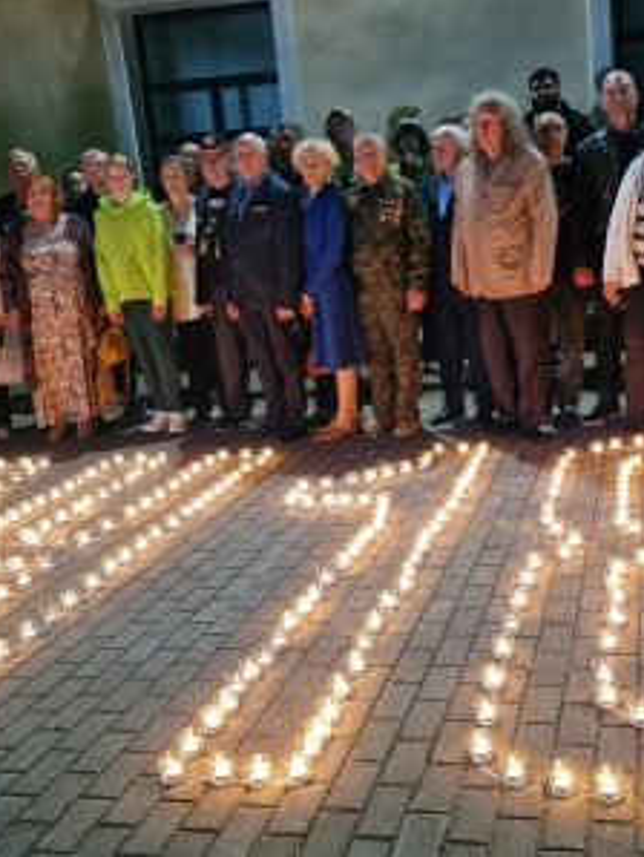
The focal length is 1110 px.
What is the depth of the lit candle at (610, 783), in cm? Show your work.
Endpoints: (608, 763), (608, 803)
Actual span ≈ 11.9 cm
Apparent span = 803 - 763 = 40 px
Depth = focal length · actual span / apparent span = 1110 · 11.9 / 40 = 330.2 cm
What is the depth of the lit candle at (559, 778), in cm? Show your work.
Endpoints: (560, 759), (560, 798)
Actual span ≈ 11.7 cm
Apparent span = 798 - 759 = 39 px
Depth = focal length · actual span / apparent span = 1110 · 11.7 / 39 = 333.0 cm
